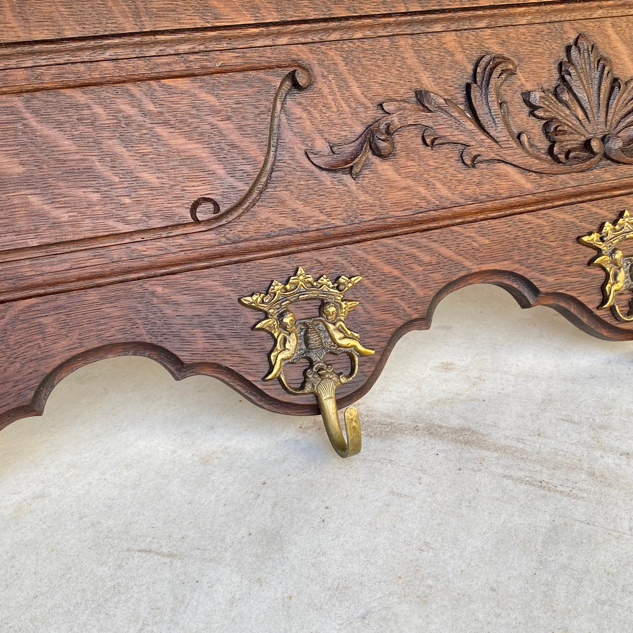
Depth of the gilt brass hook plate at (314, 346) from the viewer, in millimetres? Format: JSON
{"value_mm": 713}
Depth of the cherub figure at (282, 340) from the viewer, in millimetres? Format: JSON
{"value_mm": 708}
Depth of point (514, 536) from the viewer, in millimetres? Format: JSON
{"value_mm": 629}
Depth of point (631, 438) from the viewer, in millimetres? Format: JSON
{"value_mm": 703}
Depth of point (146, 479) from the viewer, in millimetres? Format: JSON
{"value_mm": 718}
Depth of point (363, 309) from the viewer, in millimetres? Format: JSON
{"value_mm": 724}
